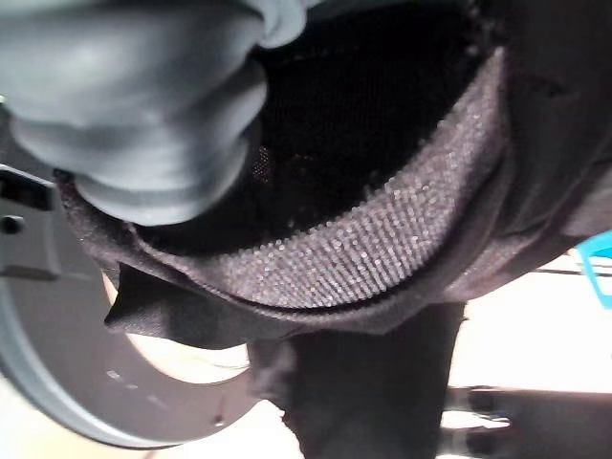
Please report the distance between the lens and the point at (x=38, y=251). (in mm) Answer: 186
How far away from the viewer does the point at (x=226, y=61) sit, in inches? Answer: 2.4
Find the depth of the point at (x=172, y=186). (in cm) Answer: 7.0
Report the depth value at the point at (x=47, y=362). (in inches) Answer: 7.6
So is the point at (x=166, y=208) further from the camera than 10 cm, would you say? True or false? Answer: False
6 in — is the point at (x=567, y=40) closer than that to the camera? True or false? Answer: True
